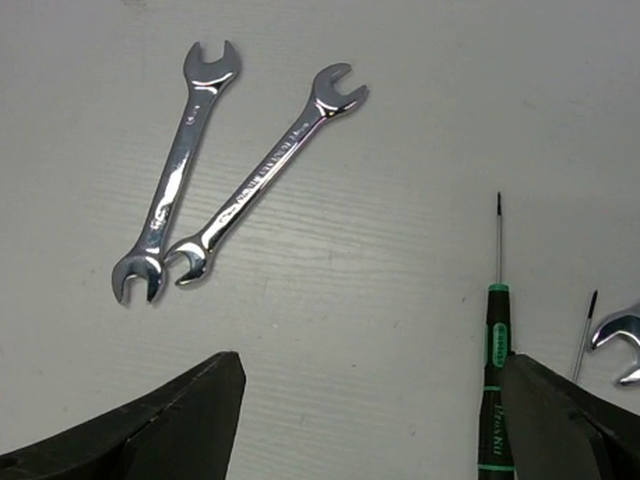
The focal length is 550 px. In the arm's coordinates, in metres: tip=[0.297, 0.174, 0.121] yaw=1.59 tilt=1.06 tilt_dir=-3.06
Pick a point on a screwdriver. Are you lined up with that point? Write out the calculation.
Screwdriver: at (495, 459)
Going straight down, the gripper lands at: (400, 382)
Offset right in the picture ≈ 0.042 m
Offset up in the picture ≈ -0.035 m
Picture right, in the arm's axes = (cos(yaw), sin(yaw)) = (cos(1.59), sin(1.59)) = (-0.019, 1.000)
Picture up, in the arm's axes = (-sin(yaw), cos(yaw)) = (-1.000, -0.019)
Move = offset right * picture right + offset up * picture up = 0.042 * (-0.019, 1.000) + (-0.035) * (-1.000, -0.019) = (0.034, 0.043) m
Target = tip + move = (0.297, 0.174) + (0.034, 0.043) = (0.331, 0.217) m
Distance to move = sqrt(0.034^2 + 0.043^2) = 0.055 m
Lined up (within 0.02 m)? 0.055 >= 0.02, so no
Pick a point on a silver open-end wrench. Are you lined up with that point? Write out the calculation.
Silver open-end wrench: at (327, 102)
Going straight down, the gripper lands at: (400, 382)
Offset right in the picture ≈ -0.037 m
Offset up in the picture ≈ 0.148 m
Picture right, in the arm's axes = (cos(yaw), sin(yaw)) = (cos(1.59), sin(1.59)) = (-0.019, 1.000)
Picture up, in the arm's axes = (-sin(yaw), cos(yaw)) = (-1.000, -0.019)
Move = offset right * picture right + offset up * picture up = -0.037 * (-0.019, 1.000) + 0.148 * (-1.000, -0.019) = (-0.147, -0.040) m
Target = tip + move = (0.297, 0.174) + (-0.147, -0.040) = (0.150, 0.134) m
Distance to move = sqrt((-0.147)^2 + (-0.040)^2) = 0.152 m
Lined up (within 0.02 m)? 0.152 >= 0.02, so no
